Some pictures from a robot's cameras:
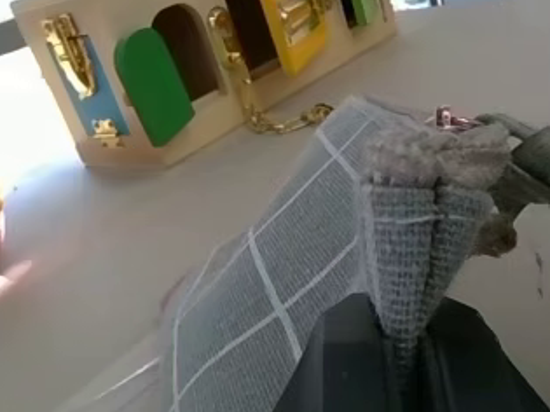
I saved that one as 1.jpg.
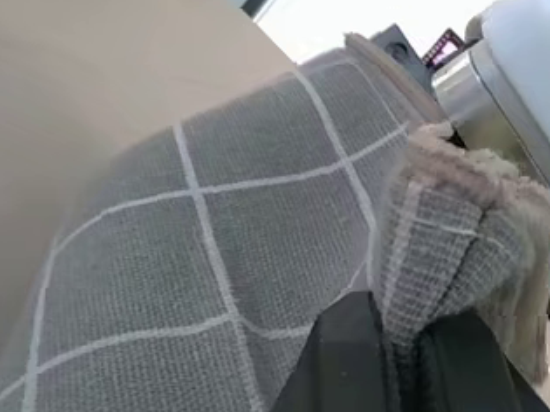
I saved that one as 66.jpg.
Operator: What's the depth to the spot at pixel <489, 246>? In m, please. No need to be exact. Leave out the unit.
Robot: 0.08
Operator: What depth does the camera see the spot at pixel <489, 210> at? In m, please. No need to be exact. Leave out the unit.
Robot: 0.08
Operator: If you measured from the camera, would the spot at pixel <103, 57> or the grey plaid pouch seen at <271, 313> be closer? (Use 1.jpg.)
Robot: grey plaid pouch seen at <271, 313>
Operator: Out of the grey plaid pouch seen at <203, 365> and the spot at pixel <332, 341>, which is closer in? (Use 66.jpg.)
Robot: spot at pixel <332, 341>
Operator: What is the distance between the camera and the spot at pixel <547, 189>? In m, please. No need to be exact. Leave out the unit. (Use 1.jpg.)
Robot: 0.10
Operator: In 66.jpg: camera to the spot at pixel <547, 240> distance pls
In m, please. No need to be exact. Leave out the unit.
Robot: 0.09
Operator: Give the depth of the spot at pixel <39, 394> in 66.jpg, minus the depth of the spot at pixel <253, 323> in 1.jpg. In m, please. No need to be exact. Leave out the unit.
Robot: -0.04
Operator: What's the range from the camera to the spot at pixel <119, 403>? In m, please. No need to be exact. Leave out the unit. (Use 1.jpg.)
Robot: 0.25
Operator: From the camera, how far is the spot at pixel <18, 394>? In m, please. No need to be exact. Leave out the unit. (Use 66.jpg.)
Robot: 0.12
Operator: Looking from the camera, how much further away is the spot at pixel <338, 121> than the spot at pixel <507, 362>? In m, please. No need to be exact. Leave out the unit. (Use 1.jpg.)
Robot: 0.10
